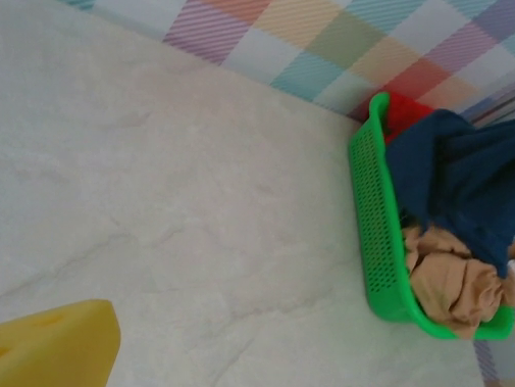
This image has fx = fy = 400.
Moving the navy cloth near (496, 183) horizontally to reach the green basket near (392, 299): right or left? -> Left
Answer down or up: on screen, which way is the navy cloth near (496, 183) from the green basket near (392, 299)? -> Up
